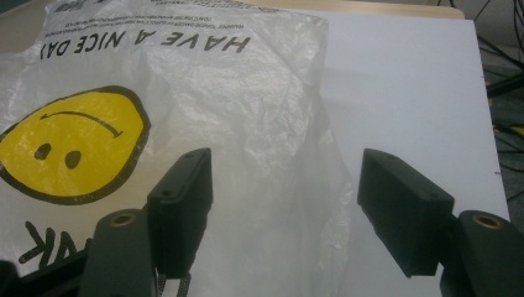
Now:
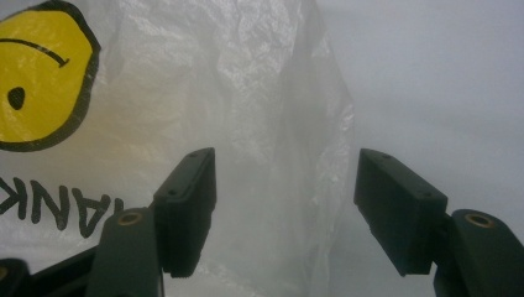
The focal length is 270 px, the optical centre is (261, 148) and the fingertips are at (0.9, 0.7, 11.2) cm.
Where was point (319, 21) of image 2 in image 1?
[324, 117]
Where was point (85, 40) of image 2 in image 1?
[139, 118]
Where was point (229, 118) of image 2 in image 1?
[251, 188]
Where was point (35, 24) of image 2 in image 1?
[97, 102]
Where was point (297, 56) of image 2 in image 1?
[307, 143]
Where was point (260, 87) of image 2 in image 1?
[277, 165]
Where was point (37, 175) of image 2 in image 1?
[70, 227]
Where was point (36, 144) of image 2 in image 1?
[79, 198]
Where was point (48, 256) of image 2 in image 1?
out of view
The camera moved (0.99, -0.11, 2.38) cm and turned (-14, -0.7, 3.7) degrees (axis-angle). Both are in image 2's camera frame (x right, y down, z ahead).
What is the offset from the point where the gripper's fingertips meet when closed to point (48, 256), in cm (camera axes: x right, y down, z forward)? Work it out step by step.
Same point in image 1: out of view, so can't triangulate
Depth ≈ 15.7 cm
Right of the camera ≈ -12.5 cm
Down from the camera ≈ 6.4 cm
Offset = (right, down, depth) − fingertips = (-12.5, 6.4, 15.7) − (0.9, 0.7, 11.2) = (-13.4, 5.7, 4.5) cm
If I closed now, would that point be between the fingertips? no
